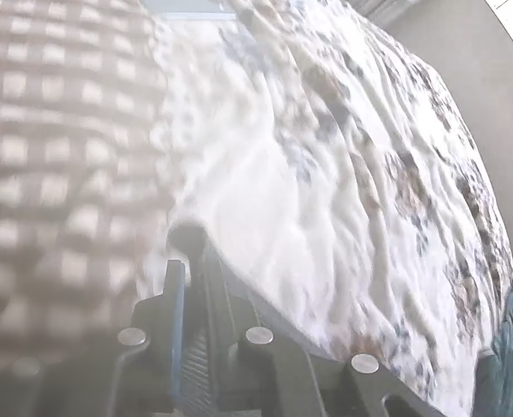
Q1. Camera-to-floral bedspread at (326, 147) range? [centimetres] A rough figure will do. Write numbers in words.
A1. Forty centimetres

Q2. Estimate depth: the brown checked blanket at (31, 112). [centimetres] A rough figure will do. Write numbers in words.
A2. Eighteen centimetres

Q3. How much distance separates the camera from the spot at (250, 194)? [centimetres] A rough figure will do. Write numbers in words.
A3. Twenty-nine centimetres

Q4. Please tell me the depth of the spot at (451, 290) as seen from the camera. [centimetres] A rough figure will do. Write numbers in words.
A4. Fifty-nine centimetres

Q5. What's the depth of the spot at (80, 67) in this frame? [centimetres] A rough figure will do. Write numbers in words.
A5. Twenty-two centimetres

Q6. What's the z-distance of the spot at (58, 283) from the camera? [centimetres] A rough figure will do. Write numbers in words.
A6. Seventeen centimetres

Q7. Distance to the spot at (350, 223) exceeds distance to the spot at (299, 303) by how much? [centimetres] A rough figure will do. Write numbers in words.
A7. Nine centimetres

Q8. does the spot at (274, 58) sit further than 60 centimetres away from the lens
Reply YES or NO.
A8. NO

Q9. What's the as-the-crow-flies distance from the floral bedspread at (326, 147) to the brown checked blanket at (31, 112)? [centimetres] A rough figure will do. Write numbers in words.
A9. Thirty-two centimetres

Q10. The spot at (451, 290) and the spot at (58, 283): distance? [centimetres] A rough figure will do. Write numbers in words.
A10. Sixty-seven centimetres

